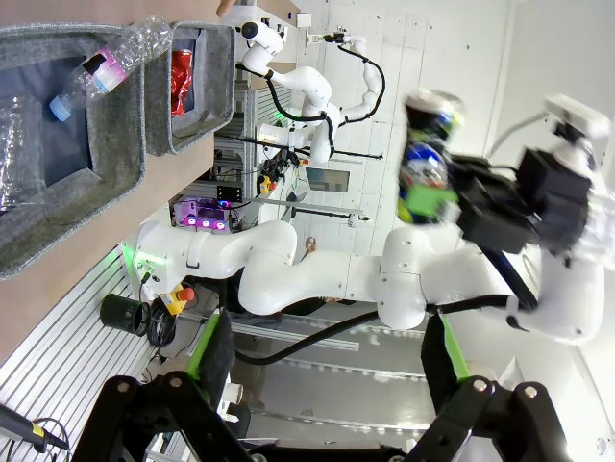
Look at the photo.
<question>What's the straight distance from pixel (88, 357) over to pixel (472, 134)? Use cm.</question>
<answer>Roughly 336.2 centimetres in a straight line.</answer>
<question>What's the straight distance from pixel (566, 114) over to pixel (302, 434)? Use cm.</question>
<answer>Roughly 289.2 centimetres in a straight line.</answer>
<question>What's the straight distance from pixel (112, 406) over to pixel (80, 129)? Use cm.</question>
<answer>Roughly 44.1 centimetres in a straight line.</answer>
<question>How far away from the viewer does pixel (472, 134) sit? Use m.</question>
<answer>The depth is 3.005 metres.</answer>
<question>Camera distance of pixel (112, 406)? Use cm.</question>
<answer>I'd estimate 7.9 centimetres.</answer>
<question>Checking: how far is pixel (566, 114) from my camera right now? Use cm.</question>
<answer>The camera is 23.0 centimetres from pixel (566, 114).</answer>
